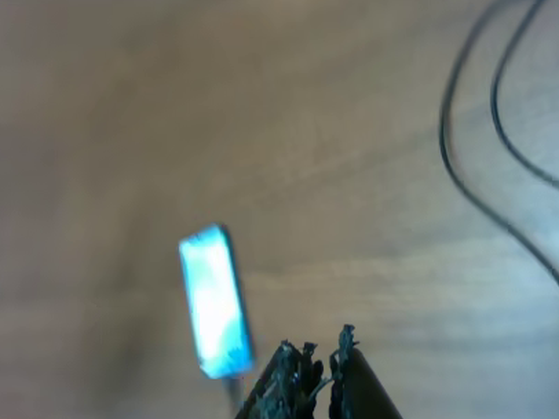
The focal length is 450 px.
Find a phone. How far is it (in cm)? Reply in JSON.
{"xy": [223, 341], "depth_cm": 50.0}
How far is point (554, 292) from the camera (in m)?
0.34
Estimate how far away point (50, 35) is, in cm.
65.9
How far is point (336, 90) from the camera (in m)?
0.47
